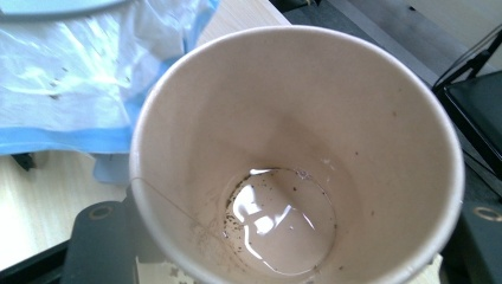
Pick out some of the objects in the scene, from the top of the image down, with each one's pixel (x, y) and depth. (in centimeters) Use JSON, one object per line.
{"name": "clear blue plastic bag", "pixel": [79, 83], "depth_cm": 14.9}
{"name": "black chair", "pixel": [472, 101], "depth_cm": 79.2}

